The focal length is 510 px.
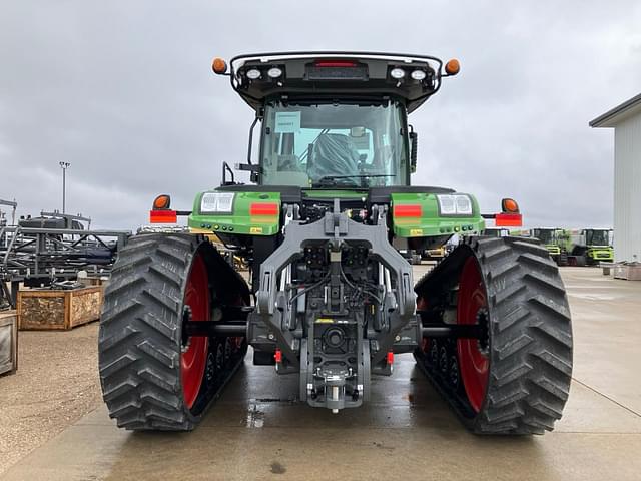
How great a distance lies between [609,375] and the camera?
19.2 ft

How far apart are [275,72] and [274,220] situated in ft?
4.88

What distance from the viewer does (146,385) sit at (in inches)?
128

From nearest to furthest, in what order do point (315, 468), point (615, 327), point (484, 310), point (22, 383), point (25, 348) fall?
point (315, 468), point (484, 310), point (22, 383), point (25, 348), point (615, 327)

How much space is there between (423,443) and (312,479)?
38.9 inches

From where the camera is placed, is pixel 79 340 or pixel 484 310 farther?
pixel 79 340

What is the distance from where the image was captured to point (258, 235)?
3932 millimetres

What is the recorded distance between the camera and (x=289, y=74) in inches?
171

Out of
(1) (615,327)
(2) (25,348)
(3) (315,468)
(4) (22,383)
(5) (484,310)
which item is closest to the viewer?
(3) (315,468)

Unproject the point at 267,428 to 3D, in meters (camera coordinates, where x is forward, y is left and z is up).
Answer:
(3.90, 0.40, -1.44)

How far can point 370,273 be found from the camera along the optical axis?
375 centimetres

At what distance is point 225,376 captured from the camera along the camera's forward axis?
16.4ft

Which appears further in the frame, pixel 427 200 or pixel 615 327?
pixel 615 327

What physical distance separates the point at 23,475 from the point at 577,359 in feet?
20.8

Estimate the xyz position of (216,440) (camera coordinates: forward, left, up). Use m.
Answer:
(3.64, 0.74, -1.43)

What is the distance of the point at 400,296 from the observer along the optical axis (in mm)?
3078

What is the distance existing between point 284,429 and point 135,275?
5.35 ft

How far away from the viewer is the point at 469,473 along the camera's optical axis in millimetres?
3152

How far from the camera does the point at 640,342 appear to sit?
26.2 ft

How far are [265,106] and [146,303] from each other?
2.25 m

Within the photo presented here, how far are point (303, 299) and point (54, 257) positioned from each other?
341 inches

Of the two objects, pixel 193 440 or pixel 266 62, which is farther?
pixel 266 62

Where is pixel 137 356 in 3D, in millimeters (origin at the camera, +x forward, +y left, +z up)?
(3205, 1153, -730)
